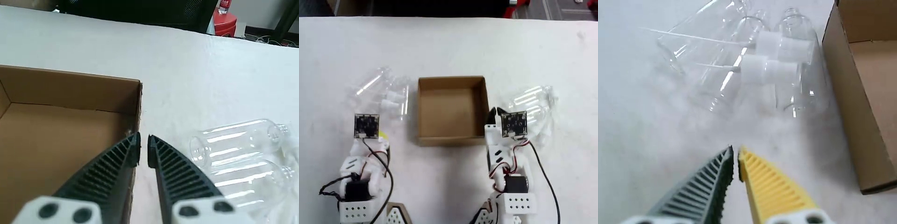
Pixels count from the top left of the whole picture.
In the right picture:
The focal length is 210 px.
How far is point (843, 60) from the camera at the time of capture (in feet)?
0.550

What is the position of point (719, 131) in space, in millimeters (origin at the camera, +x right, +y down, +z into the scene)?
(-26, 18, 192)

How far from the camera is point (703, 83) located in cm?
21.9

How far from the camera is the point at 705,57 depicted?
23.3cm

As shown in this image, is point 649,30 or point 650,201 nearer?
point 650,201

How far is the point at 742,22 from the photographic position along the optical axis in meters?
0.248

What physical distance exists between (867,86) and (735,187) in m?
0.146

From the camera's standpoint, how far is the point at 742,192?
0.168 meters

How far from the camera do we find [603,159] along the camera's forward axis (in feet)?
0.628

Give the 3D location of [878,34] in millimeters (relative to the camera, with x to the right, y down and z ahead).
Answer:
(128, -77, 208)

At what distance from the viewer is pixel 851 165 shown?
0.167m

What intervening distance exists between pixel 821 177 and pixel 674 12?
0.256 metres

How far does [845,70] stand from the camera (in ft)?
0.544

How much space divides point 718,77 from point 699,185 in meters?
0.143

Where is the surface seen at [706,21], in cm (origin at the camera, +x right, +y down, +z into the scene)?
(-5.0, -10.9, 25.5)

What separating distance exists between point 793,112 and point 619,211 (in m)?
0.167

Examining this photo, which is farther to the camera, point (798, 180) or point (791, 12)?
point (791, 12)

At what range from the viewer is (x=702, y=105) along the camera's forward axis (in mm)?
206

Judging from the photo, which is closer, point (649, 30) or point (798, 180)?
point (798, 180)

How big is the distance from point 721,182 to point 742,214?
7.6cm

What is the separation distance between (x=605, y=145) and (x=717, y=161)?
143 millimetres
